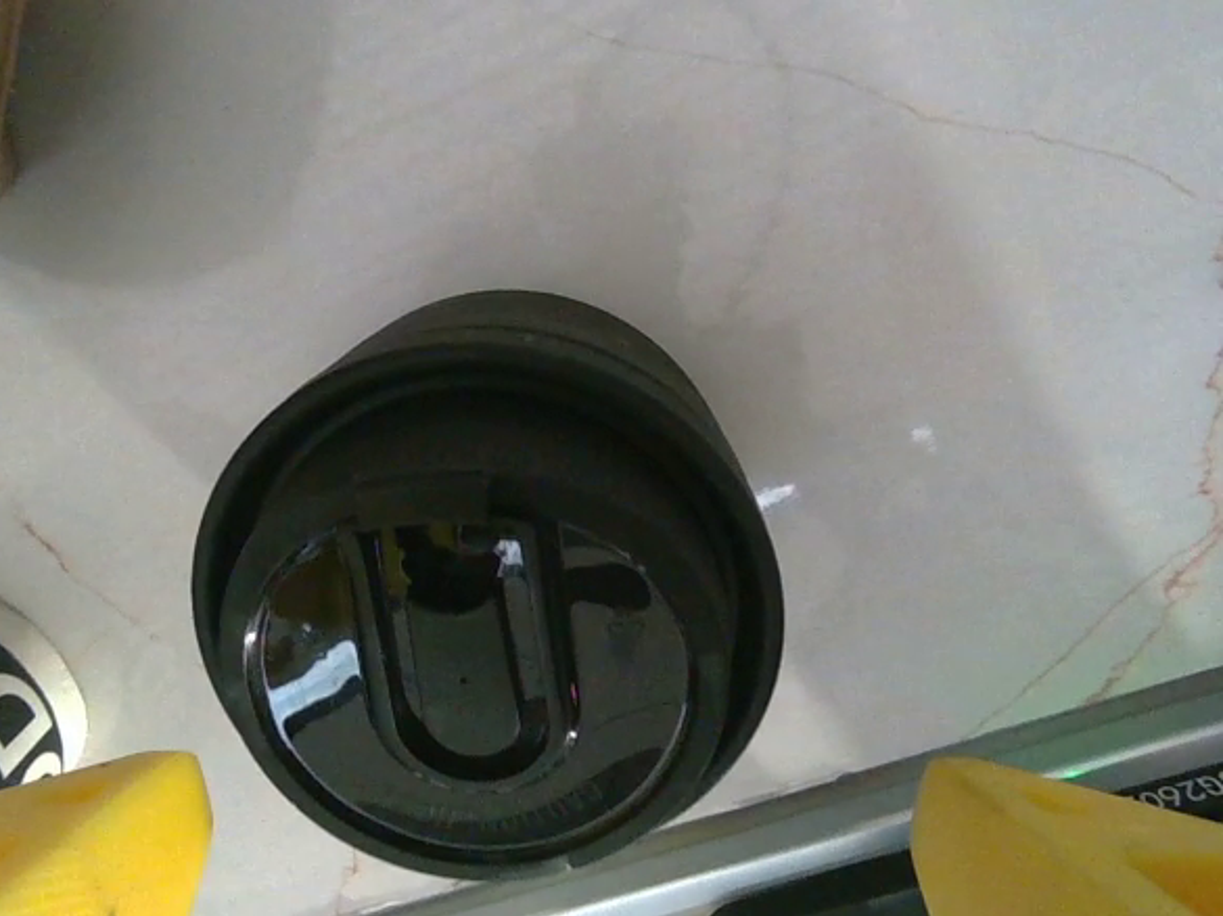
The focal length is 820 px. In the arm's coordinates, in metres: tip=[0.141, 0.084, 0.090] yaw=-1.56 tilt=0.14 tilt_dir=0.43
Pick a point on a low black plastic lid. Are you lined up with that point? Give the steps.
Low black plastic lid: at (490, 584)
Where the gripper would land: (569, 701)
Gap right in the picture ~ -0.010 m
Gap up in the picture ~ 0.018 m
Picture right, in the arm's axes = (cos(yaw), sin(yaw)) = (cos(-1.56), sin(-1.56)) = (0.011, -1.000)
Picture up, in the arm's axes = (-sin(yaw), cos(yaw)) = (1.000, 0.011)
Move = gap right * picture right + gap up * picture up = -0.010 * (0.011, -1.000) + 0.018 * (1.000, 0.011) = (0.018, 0.010) m
Goal = tip + move = (0.141, 0.084) + (0.018, 0.010) = (0.159, 0.094) m
Length of the move = sqrt(0.018**2 + 0.010**2) = 0.021 m
Lined up (within 0.02 m)? 0.021 >= 0.02, so no
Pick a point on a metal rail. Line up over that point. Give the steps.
Metal rail: at (826, 835)
Where the gripper would land: (569, 701)
Gap right in the picture ~ 0.058 m
Gap up in the picture ~ -0.073 m
Picture right, in the arm's axes = (cos(yaw), sin(yaw)) = (cos(-1.56), sin(-1.56)) = (0.011, -1.000)
Picture up, in the arm's axes = (-sin(yaw), cos(yaw)) = (1.000, 0.011)
Move = gap right * picture right + gap up * picture up = 0.058 * (0.011, -1.000) + (-0.073) * (1.000, 0.011) = (-0.072, -0.059) m
Goal = tip + move = (0.141, 0.084) + (-0.072, -0.059) = (0.069, 0.025) m
Length of the move = sqrt((-0.072)**2 + (-0.059)**2) = 0.093 m
Lined up to begin with (within 0.02 m)? 0.093 >= 0.02, so no
